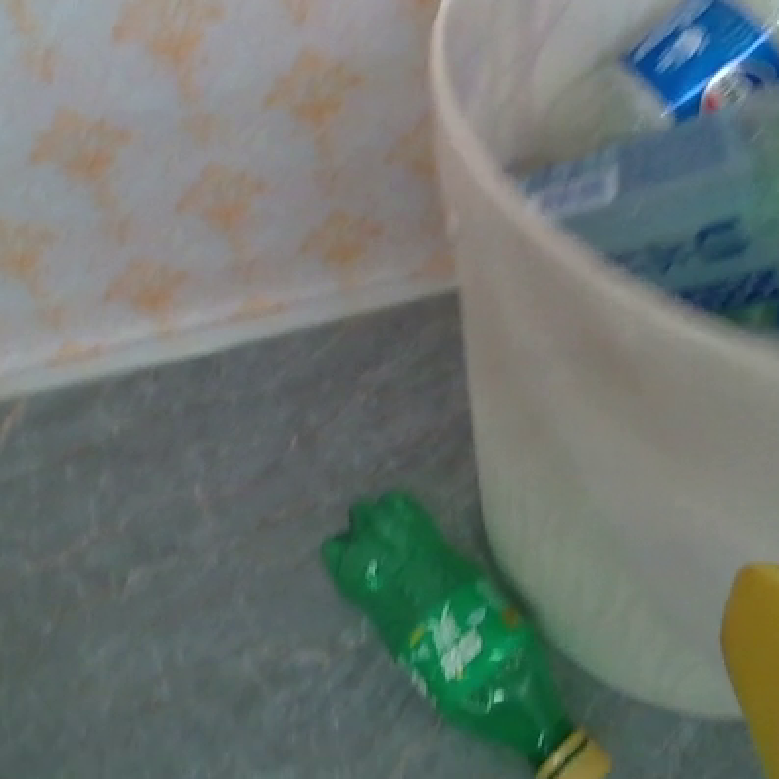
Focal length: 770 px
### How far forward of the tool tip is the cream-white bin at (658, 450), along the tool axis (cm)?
Approximately 8.1 cm.

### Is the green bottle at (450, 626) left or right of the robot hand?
Right.

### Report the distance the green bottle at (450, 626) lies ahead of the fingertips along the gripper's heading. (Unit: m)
Approximately 0.183 m.

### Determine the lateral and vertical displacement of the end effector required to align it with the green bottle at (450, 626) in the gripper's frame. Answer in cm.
Right by 5.1 cm / down by 21.1 cm.

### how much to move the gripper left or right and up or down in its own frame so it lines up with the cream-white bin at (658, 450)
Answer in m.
Right by 0.076 m / down by 0.037 m.

